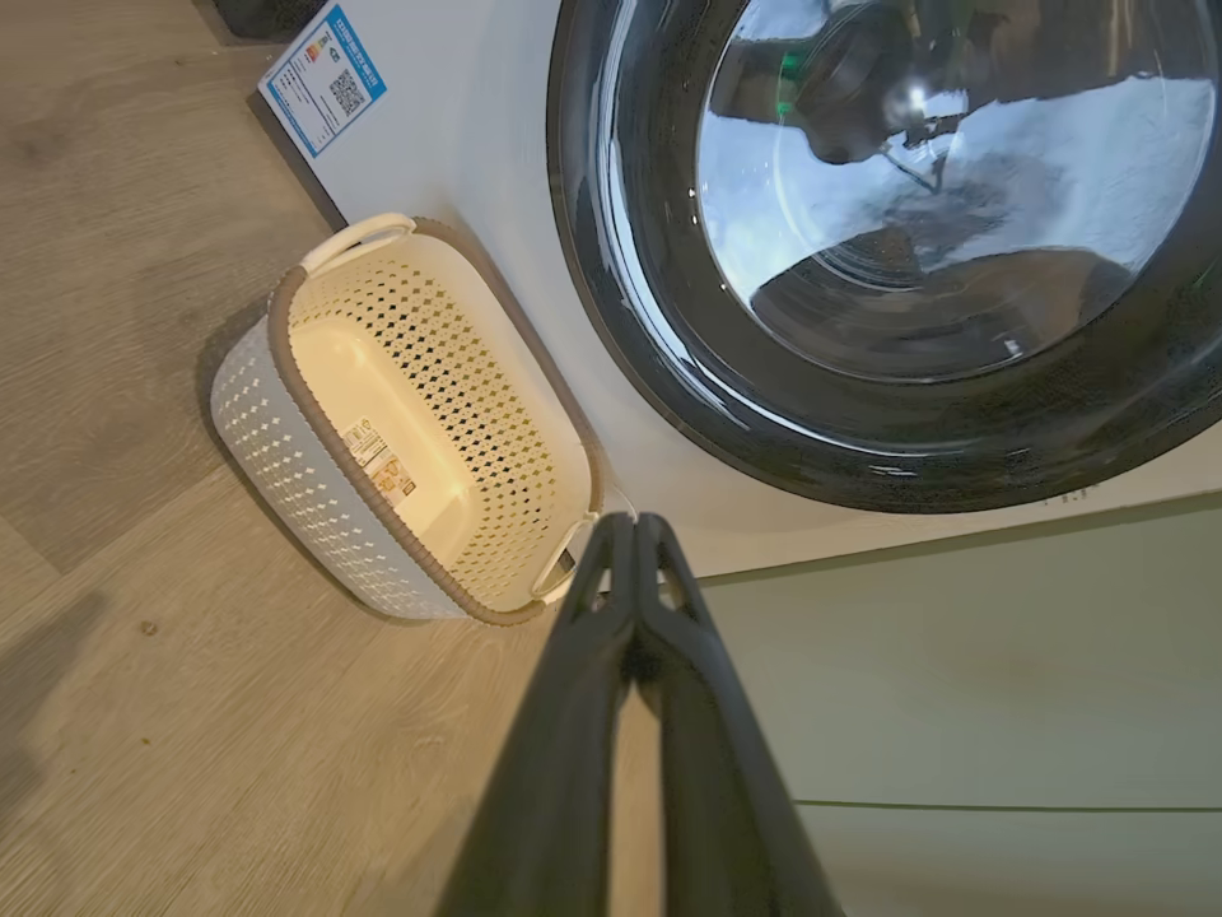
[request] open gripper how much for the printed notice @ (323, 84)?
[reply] 73mm
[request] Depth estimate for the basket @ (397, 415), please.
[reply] 582mm
